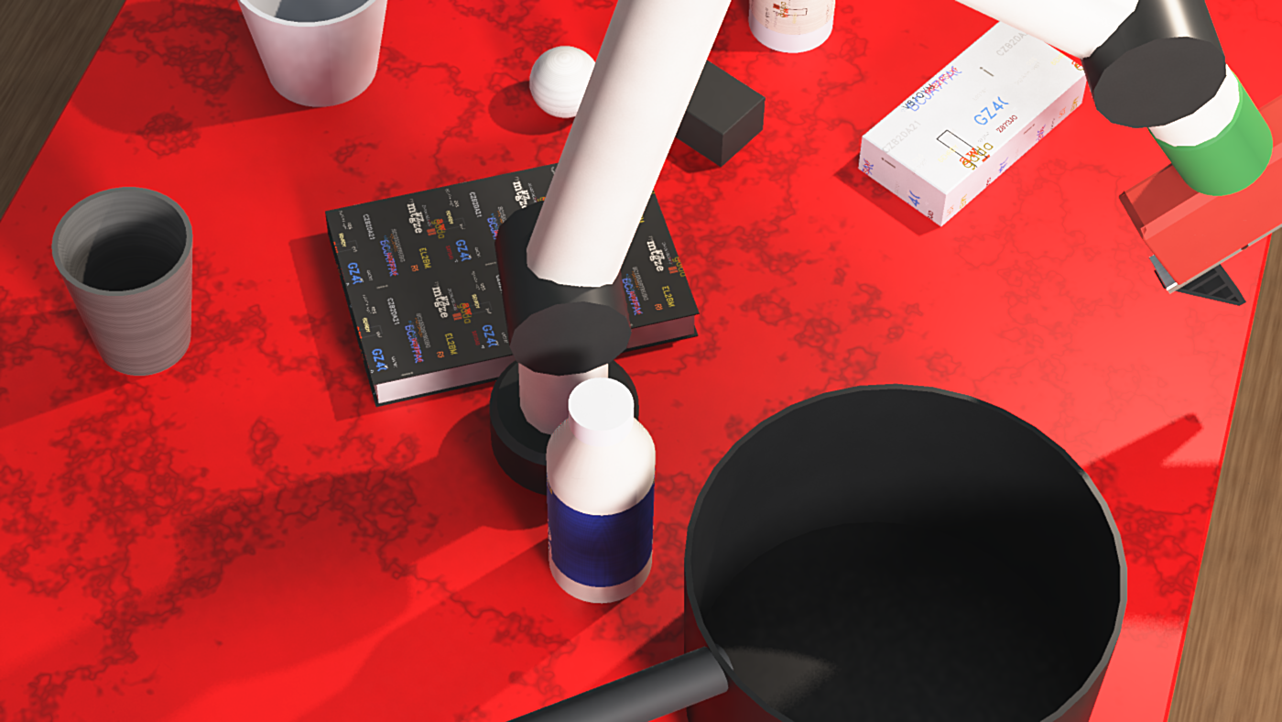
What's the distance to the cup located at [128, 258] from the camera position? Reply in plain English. Somewhere near 1.44 m.
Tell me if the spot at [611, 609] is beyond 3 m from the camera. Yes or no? No.
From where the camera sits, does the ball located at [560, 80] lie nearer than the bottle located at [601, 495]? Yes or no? No.
